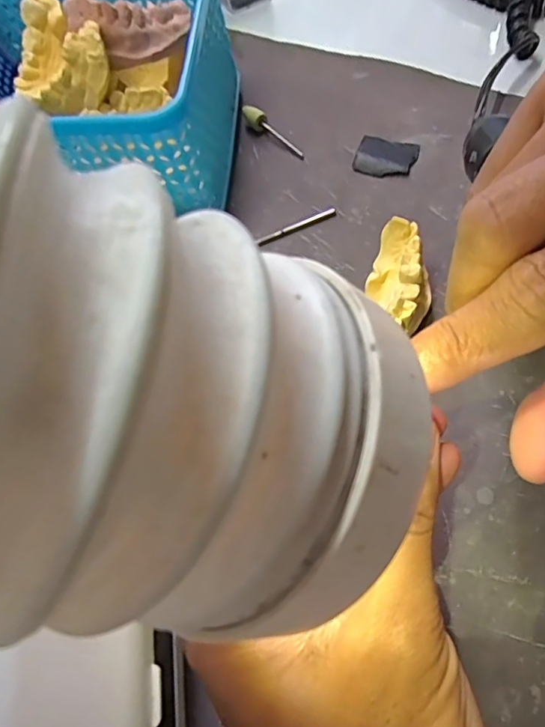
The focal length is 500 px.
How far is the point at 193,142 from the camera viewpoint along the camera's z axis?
0.780ft

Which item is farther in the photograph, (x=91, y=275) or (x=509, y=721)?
(x=509, y=721)

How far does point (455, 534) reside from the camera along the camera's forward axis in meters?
0.17

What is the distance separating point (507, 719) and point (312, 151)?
28.0cm

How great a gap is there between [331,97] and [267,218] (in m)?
0.10

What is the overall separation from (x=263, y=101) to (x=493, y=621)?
0.968 feet

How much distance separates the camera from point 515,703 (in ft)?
0.46

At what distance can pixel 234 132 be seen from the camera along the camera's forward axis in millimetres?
301

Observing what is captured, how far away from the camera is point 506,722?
137 mm

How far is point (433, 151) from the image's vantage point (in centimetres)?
27.8

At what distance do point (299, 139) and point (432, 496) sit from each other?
0.24m

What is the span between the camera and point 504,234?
0.11 metres

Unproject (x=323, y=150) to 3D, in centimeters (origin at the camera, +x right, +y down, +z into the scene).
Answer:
(3.4, -11.2, 28.9)

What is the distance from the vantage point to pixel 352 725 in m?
0.09

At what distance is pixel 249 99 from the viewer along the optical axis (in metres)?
0.32

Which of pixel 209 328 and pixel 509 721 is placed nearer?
pixel 209 328

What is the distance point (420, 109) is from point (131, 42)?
0.15 metres

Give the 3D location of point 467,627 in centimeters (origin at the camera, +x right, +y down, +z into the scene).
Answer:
(6.9, 9.4, 15.4)

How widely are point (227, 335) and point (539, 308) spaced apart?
8.0cm

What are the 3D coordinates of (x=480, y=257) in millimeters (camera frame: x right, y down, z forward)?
(51, -24, 113)
